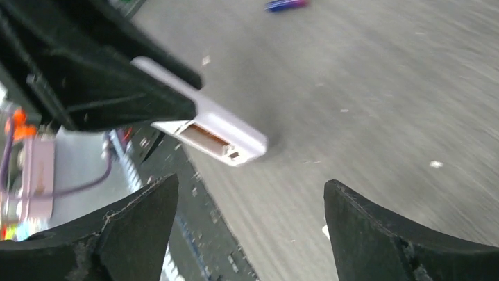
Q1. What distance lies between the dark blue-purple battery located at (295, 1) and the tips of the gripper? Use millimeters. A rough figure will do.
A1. 209 mm.

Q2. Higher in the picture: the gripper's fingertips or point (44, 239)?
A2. The gripper's fingertips.

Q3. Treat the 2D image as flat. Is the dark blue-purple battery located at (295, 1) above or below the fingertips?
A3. Above.

